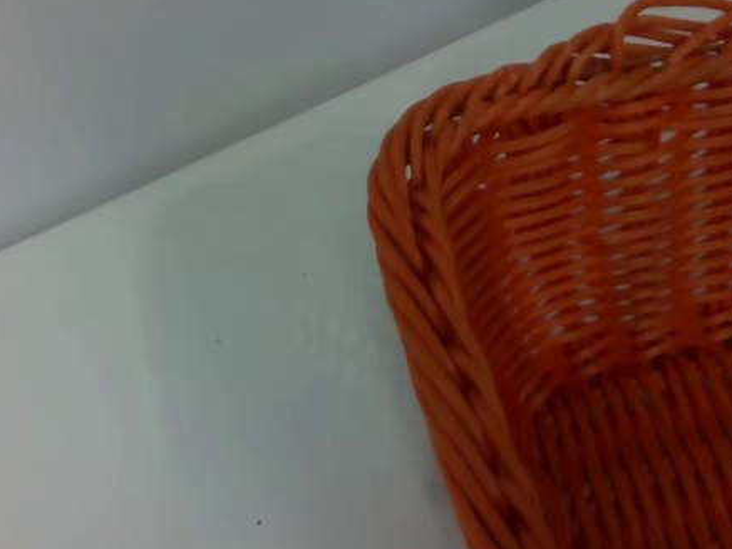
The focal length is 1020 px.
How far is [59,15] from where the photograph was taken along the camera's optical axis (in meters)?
0.313

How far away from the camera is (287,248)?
0.348 m

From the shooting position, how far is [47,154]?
0.351 metres

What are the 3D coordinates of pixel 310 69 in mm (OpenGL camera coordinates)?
(-21, 77, -379)

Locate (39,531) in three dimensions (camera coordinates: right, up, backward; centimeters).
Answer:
(-9.6, -7.6, -29.9)

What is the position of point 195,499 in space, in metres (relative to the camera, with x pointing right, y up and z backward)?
(-0.050, -0.066, -0.299)

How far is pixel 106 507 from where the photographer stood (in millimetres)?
300

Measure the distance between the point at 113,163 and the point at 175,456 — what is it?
0.119 m

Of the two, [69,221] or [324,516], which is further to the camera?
[69,221]

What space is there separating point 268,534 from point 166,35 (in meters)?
0.165

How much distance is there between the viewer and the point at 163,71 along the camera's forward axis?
13.70 inches

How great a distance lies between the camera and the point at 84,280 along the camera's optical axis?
350 mm

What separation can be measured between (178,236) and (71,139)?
0.050 m

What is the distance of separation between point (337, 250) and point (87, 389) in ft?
0.308

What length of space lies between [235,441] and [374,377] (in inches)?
1.84

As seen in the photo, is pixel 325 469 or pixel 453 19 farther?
pixel 453 19

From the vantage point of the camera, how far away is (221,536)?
0.958 feet

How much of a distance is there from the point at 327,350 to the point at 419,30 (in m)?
0.138

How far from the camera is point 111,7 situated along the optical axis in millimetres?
319

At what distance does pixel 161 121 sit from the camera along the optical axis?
0.364 metres
